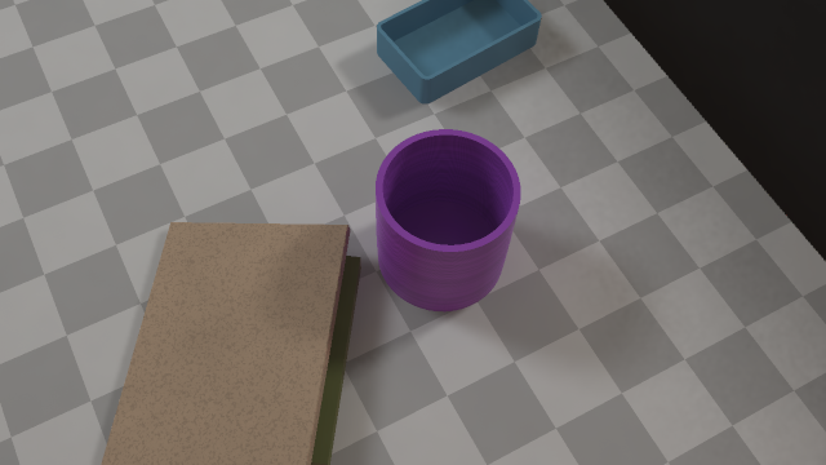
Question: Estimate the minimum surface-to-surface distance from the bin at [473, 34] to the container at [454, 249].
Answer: 7.7 centimetres.

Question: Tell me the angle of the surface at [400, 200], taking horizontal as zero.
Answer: 89 deg.

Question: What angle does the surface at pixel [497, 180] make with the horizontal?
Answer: 90 deg.

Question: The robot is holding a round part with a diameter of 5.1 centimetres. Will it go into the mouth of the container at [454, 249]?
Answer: Yep.

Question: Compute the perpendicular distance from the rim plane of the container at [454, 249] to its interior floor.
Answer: 6.9 centimetres.

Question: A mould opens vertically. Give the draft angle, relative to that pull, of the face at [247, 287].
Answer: 80 deg.

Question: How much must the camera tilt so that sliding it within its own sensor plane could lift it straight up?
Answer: 60 deg.

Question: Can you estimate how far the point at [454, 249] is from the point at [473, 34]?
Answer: 23.0 centimetres.

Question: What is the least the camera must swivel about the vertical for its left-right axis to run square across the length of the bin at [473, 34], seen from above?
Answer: 52 deg.

